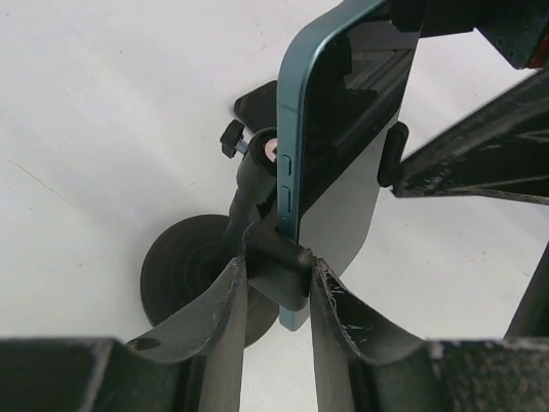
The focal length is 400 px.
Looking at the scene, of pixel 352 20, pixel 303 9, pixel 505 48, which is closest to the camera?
pixel 352 20

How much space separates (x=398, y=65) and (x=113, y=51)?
35.9cm

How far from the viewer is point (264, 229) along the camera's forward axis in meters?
0.133

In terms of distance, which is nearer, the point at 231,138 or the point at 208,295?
the point at 208,295

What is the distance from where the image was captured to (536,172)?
12.6 cm

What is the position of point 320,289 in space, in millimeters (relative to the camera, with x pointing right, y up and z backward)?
(13, -23, -108)

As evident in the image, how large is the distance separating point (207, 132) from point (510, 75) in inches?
18.84

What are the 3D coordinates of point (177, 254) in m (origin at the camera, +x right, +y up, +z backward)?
(-0.075, -0.037, -0.311)

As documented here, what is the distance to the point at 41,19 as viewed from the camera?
408 mm

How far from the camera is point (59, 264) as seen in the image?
0.971ft

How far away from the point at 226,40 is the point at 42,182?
25.6 cm

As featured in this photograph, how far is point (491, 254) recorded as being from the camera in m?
0.409

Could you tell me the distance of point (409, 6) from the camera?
0.123m

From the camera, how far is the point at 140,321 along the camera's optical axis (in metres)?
0.291

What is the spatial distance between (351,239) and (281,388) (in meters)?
0.157

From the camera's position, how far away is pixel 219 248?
30.2cm

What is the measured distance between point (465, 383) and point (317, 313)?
0.077 m

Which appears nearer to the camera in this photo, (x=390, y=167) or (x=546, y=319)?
(x=390, y=167)

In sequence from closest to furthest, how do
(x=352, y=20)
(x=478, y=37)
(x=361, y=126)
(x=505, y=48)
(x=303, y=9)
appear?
(x=352, y=20) → (x=361, y=126) → (x=505, y=48) → (x=303, y=9) → (x=478, y=37)

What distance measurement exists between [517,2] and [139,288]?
28.7 cm

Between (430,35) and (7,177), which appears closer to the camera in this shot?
(430,35)

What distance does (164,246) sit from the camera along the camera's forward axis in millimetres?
313

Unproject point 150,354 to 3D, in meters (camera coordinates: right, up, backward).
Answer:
(-0.021, -0.026, -0.069)
